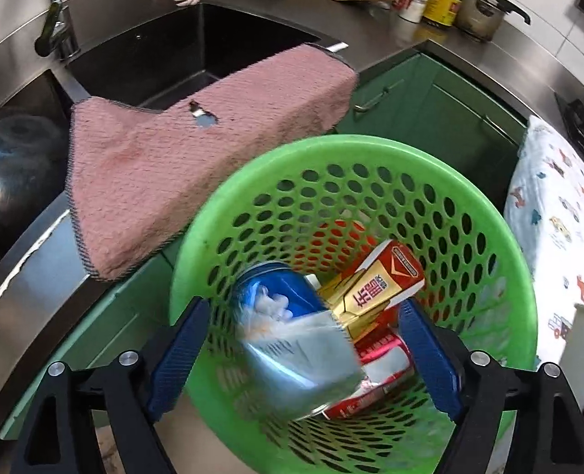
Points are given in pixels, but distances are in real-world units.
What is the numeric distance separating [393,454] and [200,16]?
758mm

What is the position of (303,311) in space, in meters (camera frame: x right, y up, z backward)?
(0.007, -0.049, -0.181)

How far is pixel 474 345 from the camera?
0.207 m

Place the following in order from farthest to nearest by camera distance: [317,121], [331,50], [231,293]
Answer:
[331,50]
[317,121]
[231,293]

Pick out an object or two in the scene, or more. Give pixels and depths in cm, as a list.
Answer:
- sink (157, 63): 46.6 cm

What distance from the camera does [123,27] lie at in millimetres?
365

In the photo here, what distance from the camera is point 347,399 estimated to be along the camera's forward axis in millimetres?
232

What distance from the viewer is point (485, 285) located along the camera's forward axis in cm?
21.3

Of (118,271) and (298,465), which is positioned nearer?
(298,465)

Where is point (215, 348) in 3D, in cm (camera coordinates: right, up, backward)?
(-4.8, -7.0, -16.2)

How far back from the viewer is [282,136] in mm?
275

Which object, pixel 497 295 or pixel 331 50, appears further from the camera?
pixel 331 50

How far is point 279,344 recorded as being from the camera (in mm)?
165

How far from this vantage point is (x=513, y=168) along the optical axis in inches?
21.38

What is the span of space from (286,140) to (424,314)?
23.8 cm

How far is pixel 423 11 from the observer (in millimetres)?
499

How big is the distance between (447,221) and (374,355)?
0.148 meters

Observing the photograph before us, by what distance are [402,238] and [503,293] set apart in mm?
127
